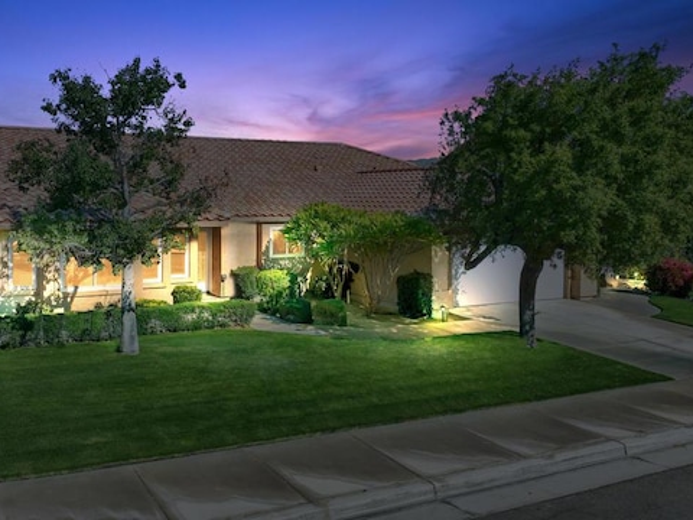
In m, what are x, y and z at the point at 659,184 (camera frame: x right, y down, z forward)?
(5.55, -1.35, 12.99)

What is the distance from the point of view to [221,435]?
30.1 ft

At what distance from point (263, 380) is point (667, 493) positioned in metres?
6.30

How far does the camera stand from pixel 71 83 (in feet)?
39.8

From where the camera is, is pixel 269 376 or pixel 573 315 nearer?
pixel 269 376

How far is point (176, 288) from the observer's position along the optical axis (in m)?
18.8

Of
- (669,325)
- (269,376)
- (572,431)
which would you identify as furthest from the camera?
(669,325)

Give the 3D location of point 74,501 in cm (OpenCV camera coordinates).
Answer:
(-275, 244, 704)

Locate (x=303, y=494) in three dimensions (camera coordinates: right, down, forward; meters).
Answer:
(-0.45, 2.47, 7.46)

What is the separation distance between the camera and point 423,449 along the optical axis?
8984 mm

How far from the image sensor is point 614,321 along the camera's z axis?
19311mm

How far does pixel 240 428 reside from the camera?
31.1 ft

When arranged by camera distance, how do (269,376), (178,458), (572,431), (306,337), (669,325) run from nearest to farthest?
(178,458) < (572,431) < (269,376) < (306,337) < (669,325)

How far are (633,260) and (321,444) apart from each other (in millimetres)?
7591

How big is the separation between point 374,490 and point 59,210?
926 centimetres

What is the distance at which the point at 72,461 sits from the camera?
26.5 ft

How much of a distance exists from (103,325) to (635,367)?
1073 cm

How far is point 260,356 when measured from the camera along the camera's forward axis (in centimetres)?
1369

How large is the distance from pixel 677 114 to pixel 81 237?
1193 cm

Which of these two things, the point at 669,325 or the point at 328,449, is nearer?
the point at 328,449

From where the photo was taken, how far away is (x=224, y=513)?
22.7 feet

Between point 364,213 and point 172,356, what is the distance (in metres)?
7.04

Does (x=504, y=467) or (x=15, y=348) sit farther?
(x=15, y=348)
